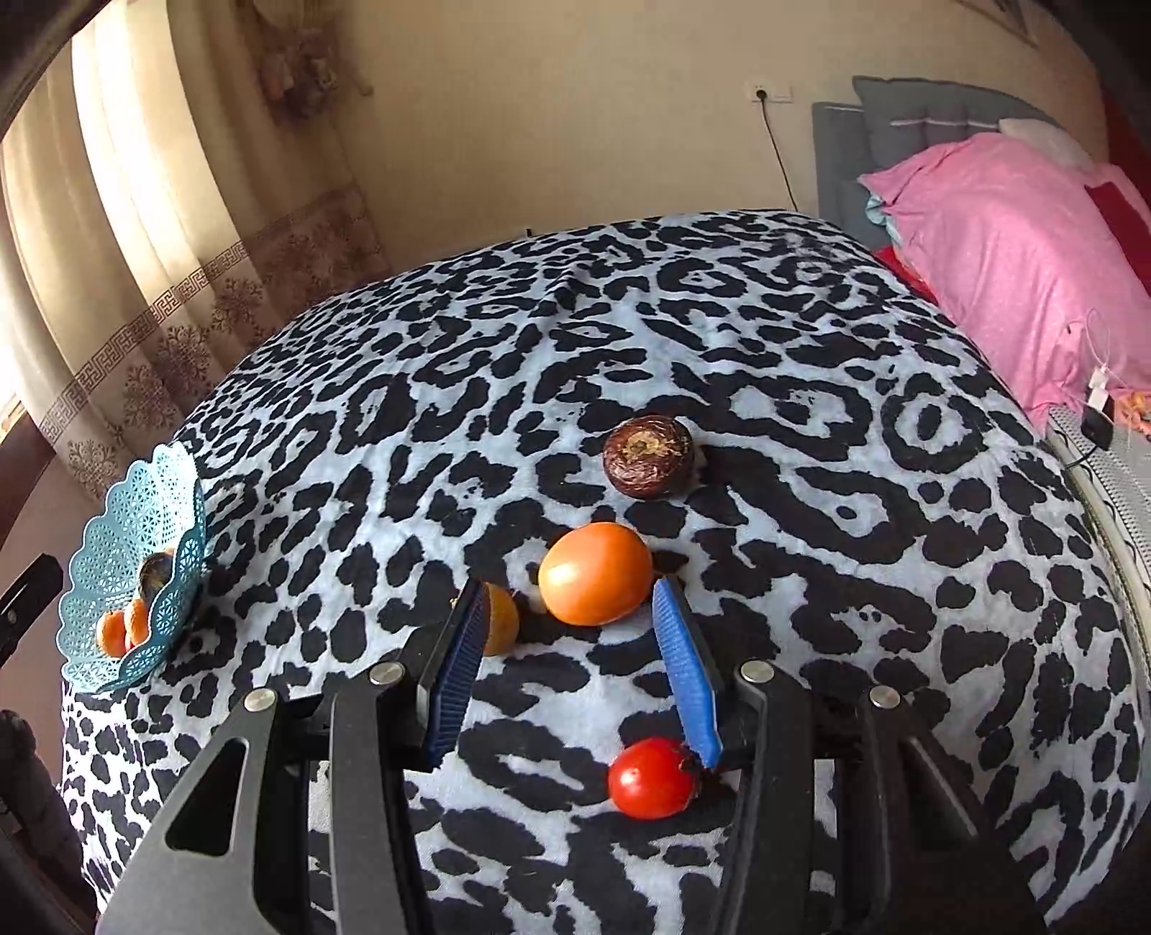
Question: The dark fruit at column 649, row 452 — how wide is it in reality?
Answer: Approximately 4.0 cm.

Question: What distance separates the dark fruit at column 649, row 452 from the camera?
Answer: Approximately 18.8 cm.

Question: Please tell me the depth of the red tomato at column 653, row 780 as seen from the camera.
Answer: Approximately 10.5 cm.

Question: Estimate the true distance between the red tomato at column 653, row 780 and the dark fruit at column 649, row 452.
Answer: Approximately 12.9 cm.

